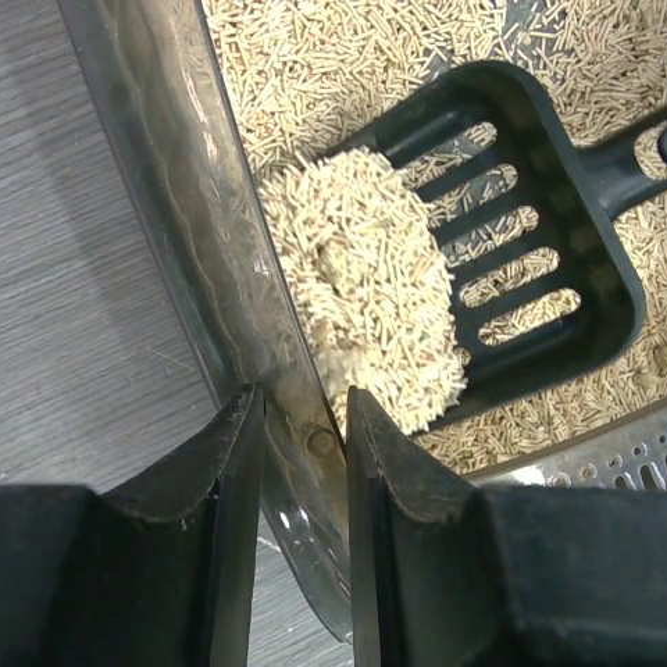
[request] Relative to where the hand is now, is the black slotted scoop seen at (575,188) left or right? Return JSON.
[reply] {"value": "right"}
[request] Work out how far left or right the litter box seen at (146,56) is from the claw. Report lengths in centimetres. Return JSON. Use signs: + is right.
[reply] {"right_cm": -3.9}
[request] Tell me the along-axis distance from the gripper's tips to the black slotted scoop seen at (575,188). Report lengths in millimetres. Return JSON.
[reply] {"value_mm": 54}
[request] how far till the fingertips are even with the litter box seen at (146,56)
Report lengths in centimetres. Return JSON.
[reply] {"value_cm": 6.1}
